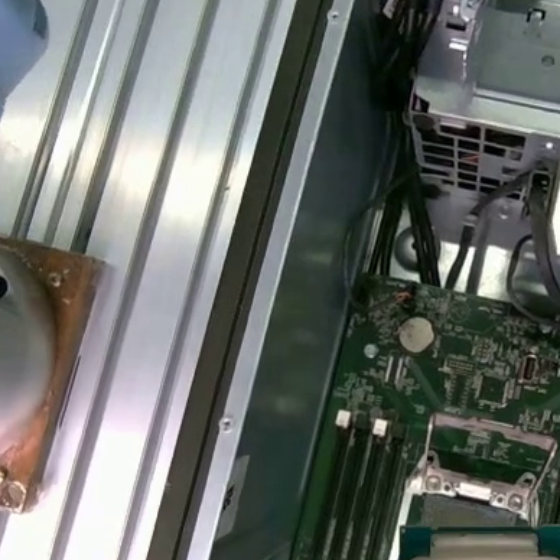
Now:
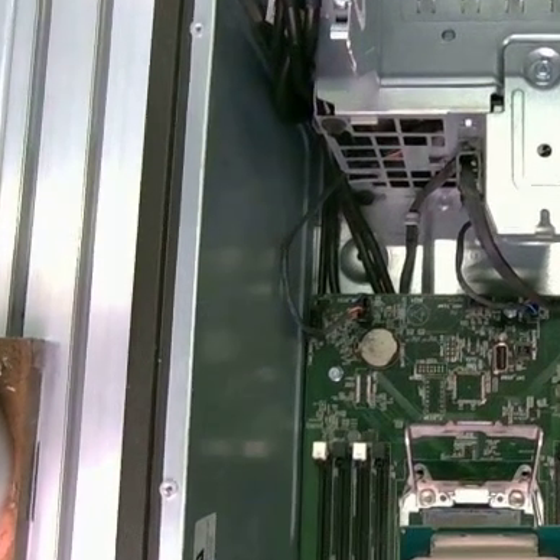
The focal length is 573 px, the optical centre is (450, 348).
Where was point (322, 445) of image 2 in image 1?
[346, 414]
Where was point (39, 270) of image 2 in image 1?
[111, 197]
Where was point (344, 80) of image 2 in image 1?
[442, 82]
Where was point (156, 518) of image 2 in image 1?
[210, 448]
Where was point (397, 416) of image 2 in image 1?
[420, 402]
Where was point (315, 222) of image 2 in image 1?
[380, 205]
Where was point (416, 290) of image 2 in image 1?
[461, 288]
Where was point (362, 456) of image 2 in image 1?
[381, 433]
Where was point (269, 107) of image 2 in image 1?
[368, 92]
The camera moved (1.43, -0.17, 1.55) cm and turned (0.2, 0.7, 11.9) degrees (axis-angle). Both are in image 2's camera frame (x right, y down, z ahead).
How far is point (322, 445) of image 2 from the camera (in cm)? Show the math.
Match in image 1: (346, 414)
Lens distortion: small
Without the rotation = (346, 414) rotated by (-0.2, -0.7, -11.9) degrees = (355, 437)
Disparity in x = 355 - 322 = 33 px
Pixels from centre = 355 - 450 = -95 px
Depth = (focal length * move right - pixels from centre * move ahead) / disparity = (573 * 1.43 - (-95) * 1.55) / 33 = (819.39 - (-147.25)) / 33 = 966.64 / 33 = 29.3 cm
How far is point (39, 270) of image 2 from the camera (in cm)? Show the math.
Match in image 1: (111, 197)
Lens distortion: too large to triangulate
Depth by eye ~ 34.2 cm
